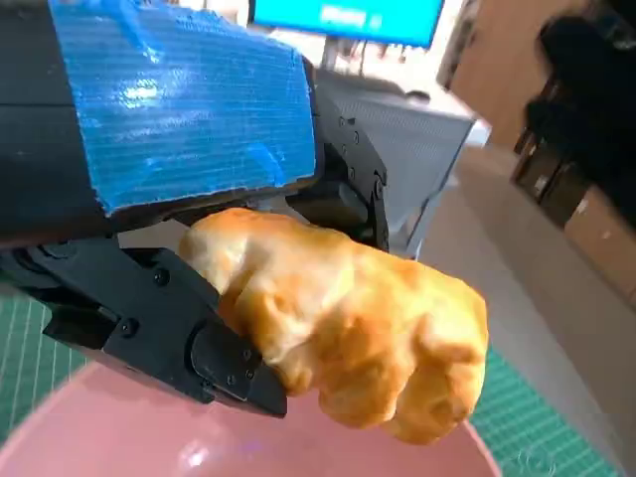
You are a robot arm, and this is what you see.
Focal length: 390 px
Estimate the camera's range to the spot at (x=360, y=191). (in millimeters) Maybe 128 mm.
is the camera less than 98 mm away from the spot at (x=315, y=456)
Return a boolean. false
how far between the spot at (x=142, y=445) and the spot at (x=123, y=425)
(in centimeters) About 1.9 cm, straight-line.
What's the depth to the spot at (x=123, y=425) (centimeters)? About 19.3 cm from the camera.
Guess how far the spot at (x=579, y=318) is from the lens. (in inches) Its depth is about 67.4 in.
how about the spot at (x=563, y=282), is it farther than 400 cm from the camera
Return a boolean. false
